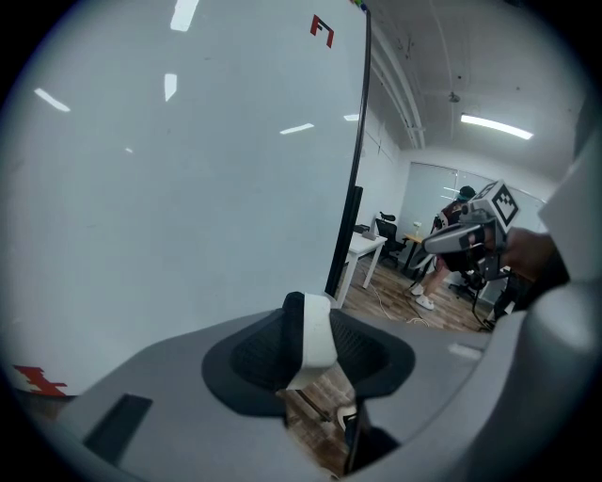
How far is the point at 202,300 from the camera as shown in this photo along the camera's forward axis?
5.47 inches

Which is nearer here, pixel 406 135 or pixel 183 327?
pixel 183 327

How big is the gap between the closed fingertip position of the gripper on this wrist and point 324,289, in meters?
0.241

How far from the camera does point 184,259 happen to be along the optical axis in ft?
0.375

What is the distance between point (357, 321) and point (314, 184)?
0.598ft

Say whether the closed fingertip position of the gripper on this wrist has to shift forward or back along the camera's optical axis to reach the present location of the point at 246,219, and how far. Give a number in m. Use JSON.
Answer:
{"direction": "forward", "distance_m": 0.039}

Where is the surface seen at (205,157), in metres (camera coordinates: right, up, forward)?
(-0.085, 0.072, 0.099)

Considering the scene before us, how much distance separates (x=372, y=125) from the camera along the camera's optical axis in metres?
1.734

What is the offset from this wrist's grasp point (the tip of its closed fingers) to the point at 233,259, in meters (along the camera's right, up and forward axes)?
(-0.087, 0.032, 0.043)

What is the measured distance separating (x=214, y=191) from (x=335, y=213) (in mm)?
202

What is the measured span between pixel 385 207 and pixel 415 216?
74.6 centimetres

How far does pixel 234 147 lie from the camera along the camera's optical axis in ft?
0.367

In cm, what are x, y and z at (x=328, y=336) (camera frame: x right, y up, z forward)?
(1.8, -6.8, 8.9)

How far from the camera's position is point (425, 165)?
241.5 centimetres

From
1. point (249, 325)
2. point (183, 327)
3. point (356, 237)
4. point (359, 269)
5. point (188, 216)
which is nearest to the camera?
point (249, 325)

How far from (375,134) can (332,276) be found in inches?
103.89

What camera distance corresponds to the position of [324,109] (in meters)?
0.158

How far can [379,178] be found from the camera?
233.0 centimetres

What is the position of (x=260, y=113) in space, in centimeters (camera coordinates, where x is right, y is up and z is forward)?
(-4.3, 12.9, 11.2)

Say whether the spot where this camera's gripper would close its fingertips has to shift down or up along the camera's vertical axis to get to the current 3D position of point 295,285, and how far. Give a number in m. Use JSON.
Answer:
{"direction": "down", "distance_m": 0.029}

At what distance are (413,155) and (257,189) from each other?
4.109 meters

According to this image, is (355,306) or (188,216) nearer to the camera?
(188,216)

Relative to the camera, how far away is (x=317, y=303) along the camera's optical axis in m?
0.101

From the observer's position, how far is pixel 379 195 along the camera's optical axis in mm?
2517

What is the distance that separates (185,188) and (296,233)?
14.9 centimetres

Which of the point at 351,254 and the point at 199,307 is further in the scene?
the point at 351,254

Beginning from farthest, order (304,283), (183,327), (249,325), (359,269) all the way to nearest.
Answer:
(359,269)
(304,283)
(183,327)
(249,325)
